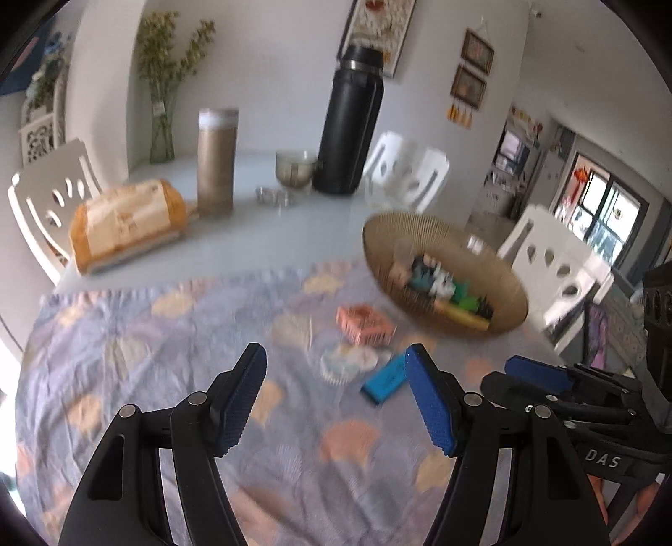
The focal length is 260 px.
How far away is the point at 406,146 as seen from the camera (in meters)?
0.802

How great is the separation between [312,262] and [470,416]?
330 millimetres

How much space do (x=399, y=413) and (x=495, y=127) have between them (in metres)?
1.745

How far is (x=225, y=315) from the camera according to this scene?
0.880ft

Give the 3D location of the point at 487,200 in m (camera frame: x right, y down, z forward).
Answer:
(2.521, -1.318, 3.537)

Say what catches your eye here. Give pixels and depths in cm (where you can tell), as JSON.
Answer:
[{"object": "table", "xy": [252, 235], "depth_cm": 40.6}, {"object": "clear cup", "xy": [405, 252]}, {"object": "flowered cloth", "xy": [147, 336], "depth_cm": 21.7}]

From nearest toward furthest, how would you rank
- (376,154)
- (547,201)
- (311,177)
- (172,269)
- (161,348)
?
(161,348) < (172,269) < (311,177) < (376,154) < (547,201)

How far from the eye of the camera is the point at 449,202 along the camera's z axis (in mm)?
1469

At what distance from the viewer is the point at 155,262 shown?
1.003ft

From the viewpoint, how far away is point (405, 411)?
223 millimetres

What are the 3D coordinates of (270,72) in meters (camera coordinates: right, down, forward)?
(-0.220, -0.733, 0.671)

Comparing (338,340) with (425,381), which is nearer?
(425,381)

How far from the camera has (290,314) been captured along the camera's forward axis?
292 mm

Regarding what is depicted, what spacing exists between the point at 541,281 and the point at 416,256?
522 millimetres

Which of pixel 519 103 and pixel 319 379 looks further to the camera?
pixel 519 103

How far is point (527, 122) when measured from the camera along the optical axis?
278.4 cm

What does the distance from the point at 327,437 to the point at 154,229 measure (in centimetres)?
34.9

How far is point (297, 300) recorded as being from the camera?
311 mm
